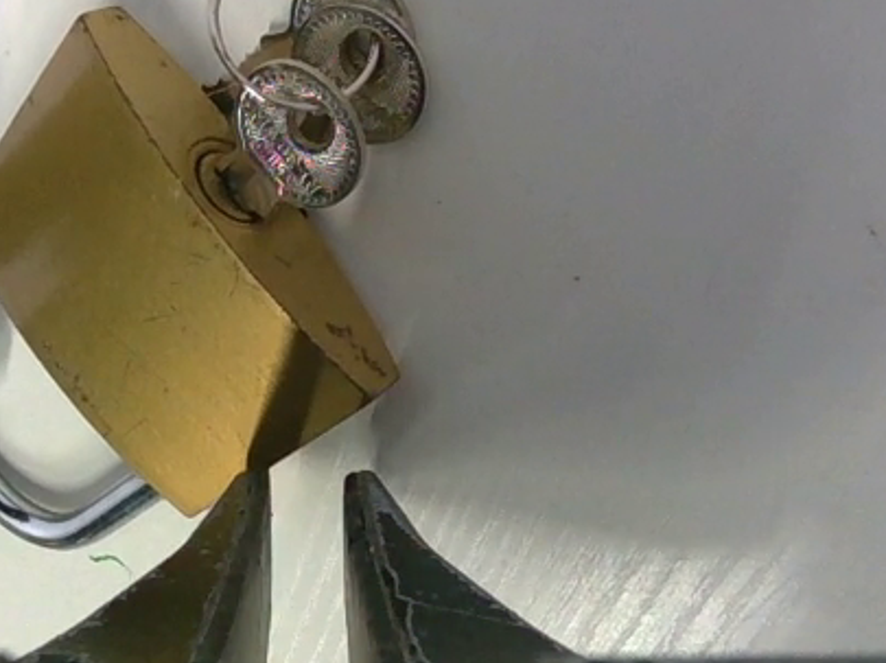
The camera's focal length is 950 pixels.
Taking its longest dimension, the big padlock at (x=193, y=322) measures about 6.5 cm.
